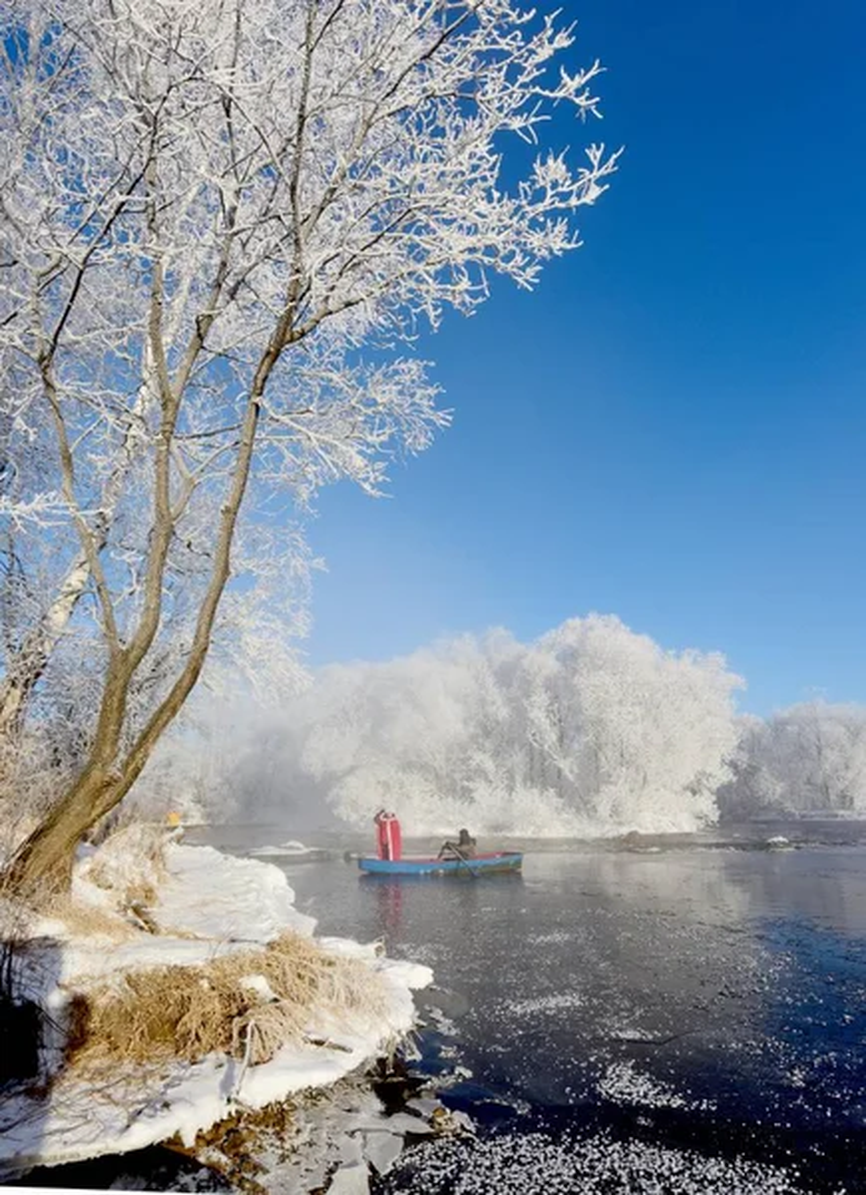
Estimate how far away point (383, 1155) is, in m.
5.283
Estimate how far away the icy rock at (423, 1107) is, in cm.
612.9
